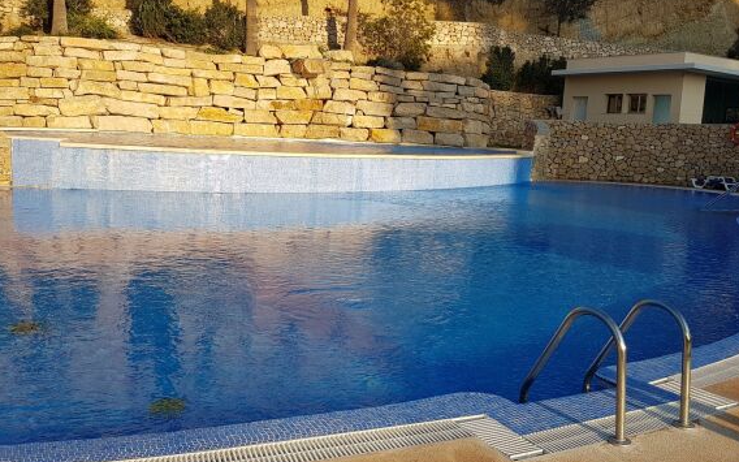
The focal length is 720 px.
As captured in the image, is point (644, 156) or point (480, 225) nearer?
point (480, 225)

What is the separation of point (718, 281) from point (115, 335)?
646 centimetres

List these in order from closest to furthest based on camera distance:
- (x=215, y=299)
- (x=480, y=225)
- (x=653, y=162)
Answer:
1. (x=215, y=299)
2. (x=480, y=225)
3. (x=653, y=162)

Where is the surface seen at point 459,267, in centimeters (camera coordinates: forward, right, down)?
(828, 104, 42)

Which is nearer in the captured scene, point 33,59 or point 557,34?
point 33,59

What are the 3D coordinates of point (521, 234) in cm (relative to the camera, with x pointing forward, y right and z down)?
(1067, 225, 6)

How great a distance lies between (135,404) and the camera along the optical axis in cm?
430

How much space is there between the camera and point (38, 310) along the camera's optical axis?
593 centimetres

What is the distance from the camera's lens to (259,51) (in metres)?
21.0

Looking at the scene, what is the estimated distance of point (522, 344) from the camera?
19.0 ft

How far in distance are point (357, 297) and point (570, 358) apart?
216 centimetres

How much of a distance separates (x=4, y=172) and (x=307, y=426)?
11714mm

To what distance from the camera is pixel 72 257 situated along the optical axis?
7856 millimetres

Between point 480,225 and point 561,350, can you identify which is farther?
point 480,225

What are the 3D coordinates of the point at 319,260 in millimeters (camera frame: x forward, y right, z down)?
(8258, -575, 343)

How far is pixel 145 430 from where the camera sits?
3969 millimetres

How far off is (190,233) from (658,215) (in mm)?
8884

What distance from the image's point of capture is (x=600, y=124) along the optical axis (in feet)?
66.2

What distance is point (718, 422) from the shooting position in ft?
11.9

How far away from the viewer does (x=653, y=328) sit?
629cm

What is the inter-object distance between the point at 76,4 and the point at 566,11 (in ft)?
63.3

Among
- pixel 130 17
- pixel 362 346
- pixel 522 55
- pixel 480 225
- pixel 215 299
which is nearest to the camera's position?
pixel 362 346

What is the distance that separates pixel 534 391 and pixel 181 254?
4798 mm
